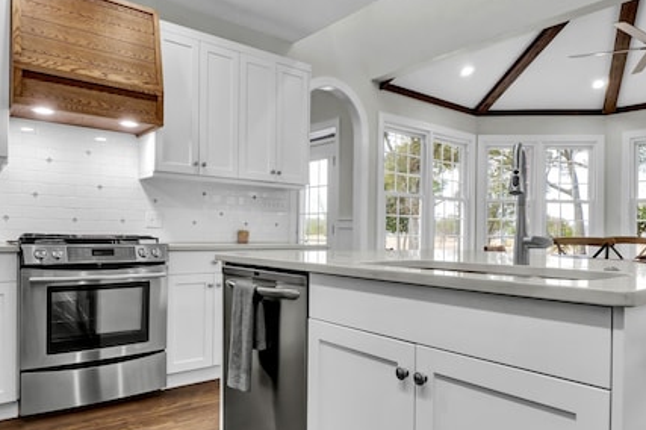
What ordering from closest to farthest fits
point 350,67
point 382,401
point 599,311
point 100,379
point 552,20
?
point 599,311, point 382,401, point 100,379, point 552,20, point 350,67

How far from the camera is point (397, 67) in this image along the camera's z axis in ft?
16.2

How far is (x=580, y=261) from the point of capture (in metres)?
1.74

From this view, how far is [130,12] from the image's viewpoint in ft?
11.0

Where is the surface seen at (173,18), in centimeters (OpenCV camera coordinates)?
(-109, -143, 385)

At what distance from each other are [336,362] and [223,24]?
331cm

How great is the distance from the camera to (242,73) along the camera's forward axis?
387cm

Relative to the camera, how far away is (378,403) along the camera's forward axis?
1407mm

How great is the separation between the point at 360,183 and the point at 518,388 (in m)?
4.13

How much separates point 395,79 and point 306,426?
458cm

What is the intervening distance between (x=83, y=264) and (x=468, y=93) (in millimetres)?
5072

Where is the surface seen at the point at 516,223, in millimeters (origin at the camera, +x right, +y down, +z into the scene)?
(657, 29, 1721)

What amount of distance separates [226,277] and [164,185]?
6.30 feet

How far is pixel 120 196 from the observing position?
3.63 meters

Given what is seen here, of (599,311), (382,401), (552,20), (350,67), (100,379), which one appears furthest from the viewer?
(350,67)

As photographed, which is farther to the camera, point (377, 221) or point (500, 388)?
point (377, 221)

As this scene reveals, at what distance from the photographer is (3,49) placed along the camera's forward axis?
291 centimetres

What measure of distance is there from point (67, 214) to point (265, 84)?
5.55 ft

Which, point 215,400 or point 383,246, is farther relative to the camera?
point 383,246

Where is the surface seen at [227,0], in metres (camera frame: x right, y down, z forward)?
(-0.68, -1.52, 3.76)

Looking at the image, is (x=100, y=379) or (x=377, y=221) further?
(x=377, y=221)

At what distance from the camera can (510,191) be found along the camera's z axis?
5.58 feet

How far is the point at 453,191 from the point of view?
6621mm
